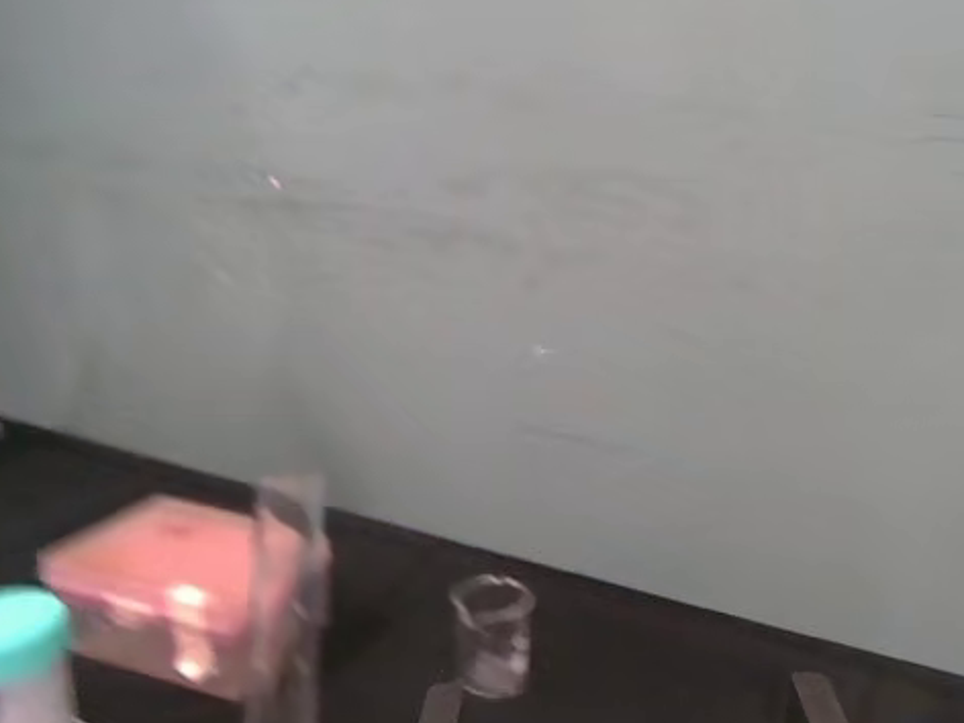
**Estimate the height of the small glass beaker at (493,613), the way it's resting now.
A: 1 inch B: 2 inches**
B

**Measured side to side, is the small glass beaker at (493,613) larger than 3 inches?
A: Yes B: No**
B

